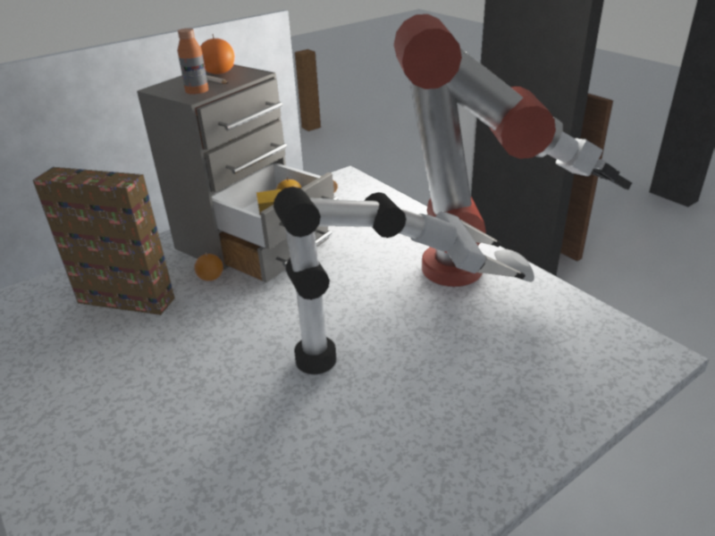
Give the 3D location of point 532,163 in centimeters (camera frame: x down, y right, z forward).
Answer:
(-38.7, 65.0, 230.3)

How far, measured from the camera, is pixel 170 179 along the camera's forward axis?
51.89 inches

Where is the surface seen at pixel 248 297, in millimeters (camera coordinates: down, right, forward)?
(62, -224, 1278)

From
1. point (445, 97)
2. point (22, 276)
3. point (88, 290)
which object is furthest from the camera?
point (22, 276)

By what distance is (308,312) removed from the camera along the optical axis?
102.0cm

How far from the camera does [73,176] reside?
1130mm

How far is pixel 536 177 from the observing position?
2.309 meters

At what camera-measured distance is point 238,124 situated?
3.945ft

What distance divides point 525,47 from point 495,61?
150mm

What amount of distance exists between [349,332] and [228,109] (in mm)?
497

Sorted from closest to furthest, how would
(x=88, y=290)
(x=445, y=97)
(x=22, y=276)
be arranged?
(x=445, y=97), (x=88, y=290), (x=22, y=276)

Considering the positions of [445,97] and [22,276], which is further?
[22,276]

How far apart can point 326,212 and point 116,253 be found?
47.6cm

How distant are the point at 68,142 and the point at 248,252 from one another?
64.7cm

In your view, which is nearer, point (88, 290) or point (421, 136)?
point (421, 136)

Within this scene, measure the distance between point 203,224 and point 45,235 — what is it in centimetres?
58.9

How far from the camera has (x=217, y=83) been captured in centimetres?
125.7

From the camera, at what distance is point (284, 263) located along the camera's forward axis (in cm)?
128.3

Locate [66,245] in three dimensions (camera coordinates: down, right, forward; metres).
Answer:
(-0.044, -0.562, 1.196)

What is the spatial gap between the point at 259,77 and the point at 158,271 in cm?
44.9

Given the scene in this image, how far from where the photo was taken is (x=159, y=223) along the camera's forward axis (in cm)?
182.7

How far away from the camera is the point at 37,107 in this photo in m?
1.495
